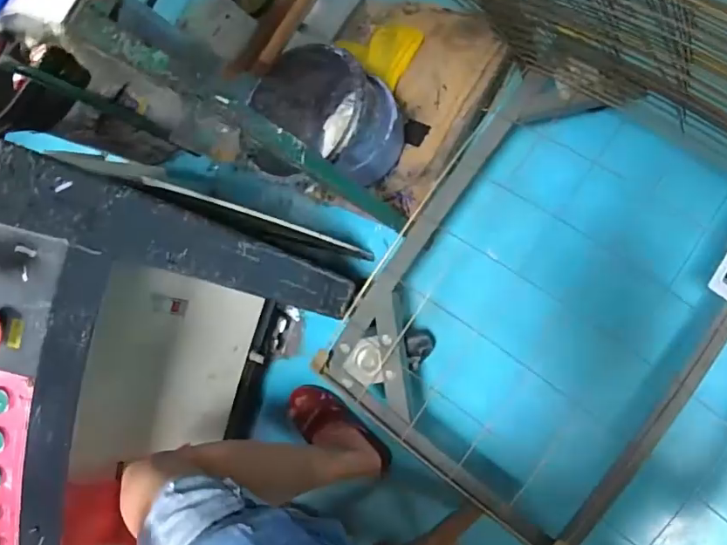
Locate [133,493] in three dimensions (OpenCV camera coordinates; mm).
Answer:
(-322, 279, 633)

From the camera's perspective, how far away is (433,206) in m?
0.920

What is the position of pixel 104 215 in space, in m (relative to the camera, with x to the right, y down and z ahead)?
(-0.283, -0.074, 0.537)

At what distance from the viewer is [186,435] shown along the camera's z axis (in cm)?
95.1

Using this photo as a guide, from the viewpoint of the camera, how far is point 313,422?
3.547 feet

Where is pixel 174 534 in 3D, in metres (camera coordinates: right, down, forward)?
(-0.207, 0.259, 0.485)

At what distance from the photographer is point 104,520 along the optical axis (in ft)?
2.620

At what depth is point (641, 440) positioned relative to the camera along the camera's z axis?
0.676 meters

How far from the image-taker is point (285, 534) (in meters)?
0.437

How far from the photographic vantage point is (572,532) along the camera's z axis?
2.158ft

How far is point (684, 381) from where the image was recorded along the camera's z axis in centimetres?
66.2

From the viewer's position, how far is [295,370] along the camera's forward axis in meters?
1.161
